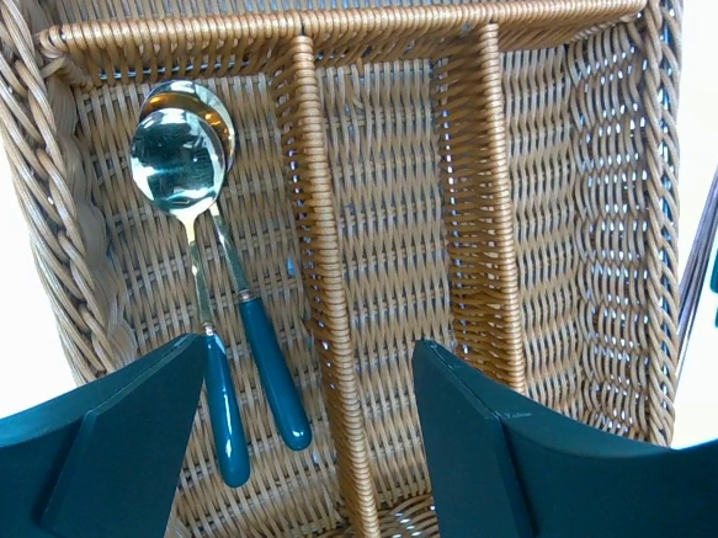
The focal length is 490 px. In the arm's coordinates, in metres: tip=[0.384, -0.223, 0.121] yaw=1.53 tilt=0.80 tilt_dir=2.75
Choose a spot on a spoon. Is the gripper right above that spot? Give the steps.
Spoon: at (177, 159)
Spot straight below the gripper: (250, 303)
Error right in the picture: about -0.032 m
Error up in the picture: about 0.064 m
Picture right, in the arm's axes = (cos(yaw), sin(yaw)) = (cos(1.53), sin(1.53)) = (0.041, 0.999)
Picture up, in the arm's axes = (-sin(yaw), cos(yaw)) = (-0.999, 0.041)
Move = error right * picture right + error up * picture up = -0.032 * (0.041, 0.999) + 0.064 * (-0.999, 0.041) = (-0.065, -0.029) m
Target = tip + move = (0.384, -0.223) + (-0.065, -0.029) = (0.319, -0.252) m
Distance to move = sqrt((-0.065)^2 + (-0.029)^2) = 0.071 m
Lined up (within 0.02 m)? 0.071 >= 0.02, so no
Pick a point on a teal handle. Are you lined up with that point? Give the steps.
Teal handle: at (283, 399)
Spot straight below the gripper: (250, 303)
Error right in the picture: about 0.015 m
Error up in the picture: about -0.047 m
Picture right, in the arm's axes = (cos(yaw), sin(yaw)) = (cos(1.53), sin(1.53)) = (0.041, 0.999)
Picture up, in the arm's axes = (-sin(yaw), cos(yaw)) = (-0.999, 0.041)
Move = error right * picture right + error up * picture up = 0.015 * (0.041, 0.999) + (-0.047) * (-0.999, 0.041) = (0.048, 0.013) m
Target = tip + move = (0.384, -0.223) + (0.048, 0.013) = (0.432, -0.210) m
Distance to move = sqrt(0.048^2 + 0.013^2) = 0.050 m
Lined up (within 0.02 m)? 0.050 >= 0.02, so no
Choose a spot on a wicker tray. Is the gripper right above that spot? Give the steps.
Wicker tray: at (453, 179)
Spot straight below the gripper: (250, 303)
Error right in the picture: about 0.107 m
Error up in the picture: about 0.062 m
Picture right, in the arm's axes = (cos(yaw), sin(yaw)) = (cos(1.53), sin(1.53)) = (0.041, 0.999)
Picture up, in the arm's axes = (-sin(yaw), cos(yaw)) = (-0.999, 0.041)
Move = error right * picture right + error up * picture up = 0.107 * (0.041, 0.999) + 0.062 * (-0.999, 0.041) = (-0.058, 0.109) m
Target = tip + move = (0.384, -0.223) + (-0.058, 0.109) = (0.326, -0.114) m
Distance to move = sqrt((-0.058)^2 + 0.109^2) = 0.123 m
Lined up (within 0.02 m)? 0.123 >= 0.02, so no
